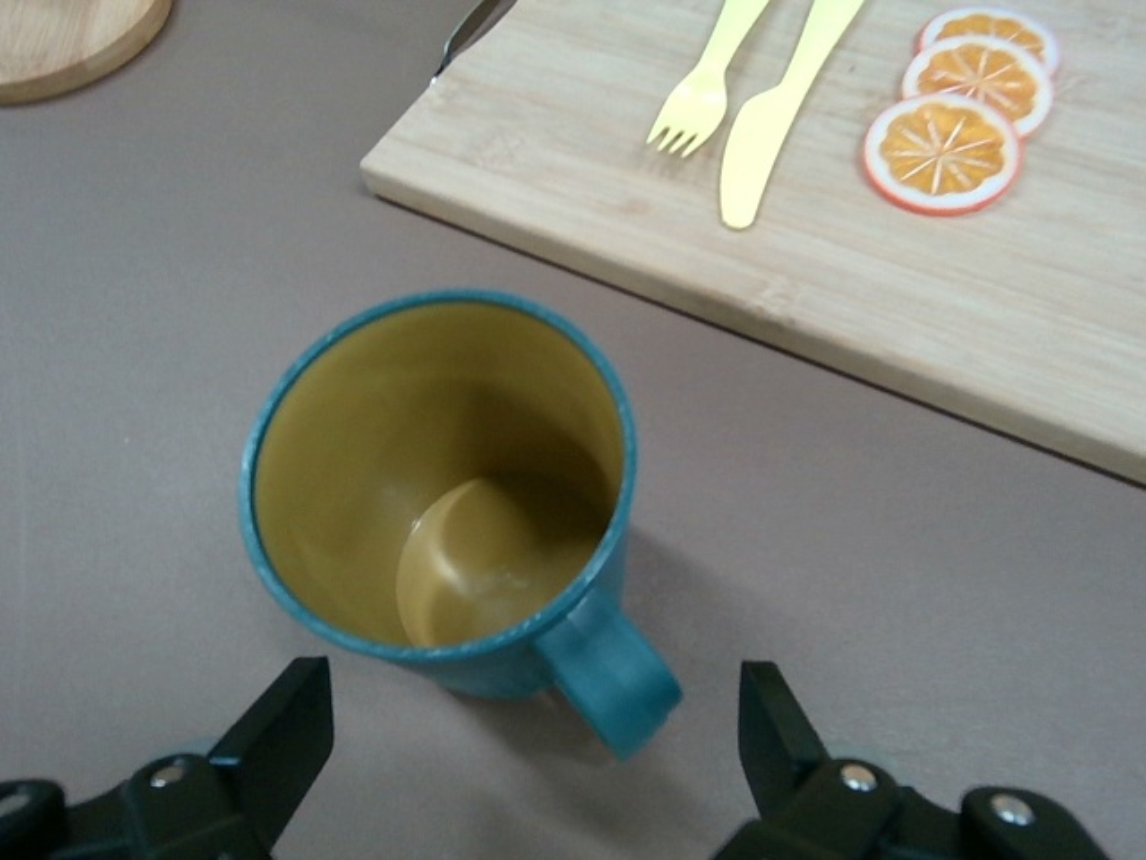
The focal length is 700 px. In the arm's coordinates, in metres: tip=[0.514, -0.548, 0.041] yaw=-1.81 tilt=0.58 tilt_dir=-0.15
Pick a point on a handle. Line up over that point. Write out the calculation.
Handle: at (609, 672)
Spot straight below the gripper: (535, 700)
Gap right in the image ≈ 0.020 m
Gap up in the image ≈ 0.000 m
Image right, in the arm's axes = (cos(yaw), sin(yaw)) = (cos(-1.81), sin(-1.81)) = (-0.237, -0.972)
Image up, in the arm's axes = (-sin(yaw), cos(yaw)) = (0.972, -0.237)
Move = gap right × image right + gap up × image up = 0.020 × (-0.237, -0.972) + 0.000 × (0.972, -0.237) = (-0.005, -0.019) m
Target = tip + move = (0.514, -0.548) + (-0.005, -0.019) = (0.509, -0.567) m
Length of the move = √((-0.005)² + (-0.019)²) = 0.01965 m
Already lined up (within 0.02 m)? 0.01965 < 0.02, so yes
